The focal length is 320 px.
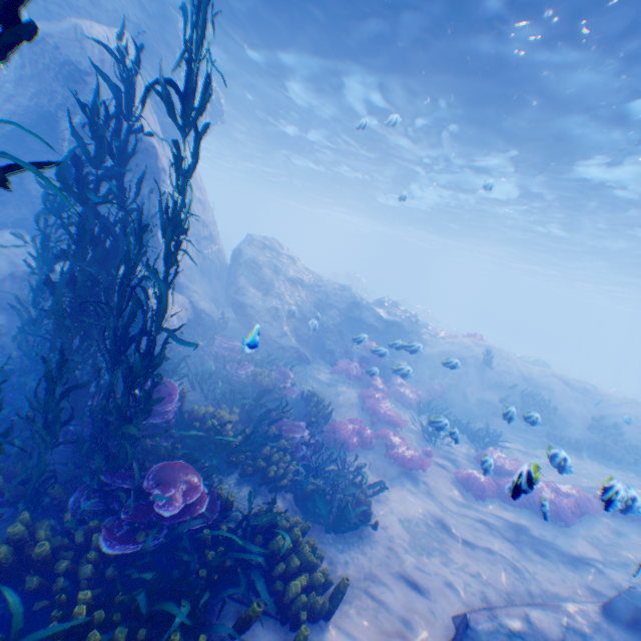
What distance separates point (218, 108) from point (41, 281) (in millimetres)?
13647

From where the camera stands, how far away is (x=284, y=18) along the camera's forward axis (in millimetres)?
10945

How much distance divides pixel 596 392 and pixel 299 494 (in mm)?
18502

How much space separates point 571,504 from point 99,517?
12.0 metres

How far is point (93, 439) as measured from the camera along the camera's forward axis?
5.50m

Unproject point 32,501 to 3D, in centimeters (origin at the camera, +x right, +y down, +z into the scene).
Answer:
(-435, 273, 484)

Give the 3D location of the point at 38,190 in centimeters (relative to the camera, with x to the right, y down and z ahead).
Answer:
(-951, -438, 1081)

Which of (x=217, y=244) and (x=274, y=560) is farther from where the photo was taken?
(x=217, y=244)

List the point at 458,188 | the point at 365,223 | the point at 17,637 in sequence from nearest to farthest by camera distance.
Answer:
the point at 17,637 → the point at 458,188 → the point at 365,223

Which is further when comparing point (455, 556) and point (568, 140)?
point (568, 140)

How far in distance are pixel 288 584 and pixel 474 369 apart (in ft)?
52.8

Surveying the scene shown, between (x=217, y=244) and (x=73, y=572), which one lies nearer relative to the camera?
(x=73, y=572)

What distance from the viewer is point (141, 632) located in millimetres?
3623

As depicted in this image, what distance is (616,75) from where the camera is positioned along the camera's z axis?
9141 millimetres

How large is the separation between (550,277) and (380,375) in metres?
50.8

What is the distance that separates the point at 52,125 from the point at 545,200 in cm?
2467

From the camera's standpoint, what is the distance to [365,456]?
1010 cm

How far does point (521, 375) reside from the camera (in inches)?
711

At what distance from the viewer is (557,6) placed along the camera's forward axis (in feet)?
25.2

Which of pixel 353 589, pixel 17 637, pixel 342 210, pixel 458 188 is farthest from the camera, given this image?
pixel 342 210

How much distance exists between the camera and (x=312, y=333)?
51.6 ft

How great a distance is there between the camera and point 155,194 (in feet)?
33.9

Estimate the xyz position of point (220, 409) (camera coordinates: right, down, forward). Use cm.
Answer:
(-246, 219, 790)
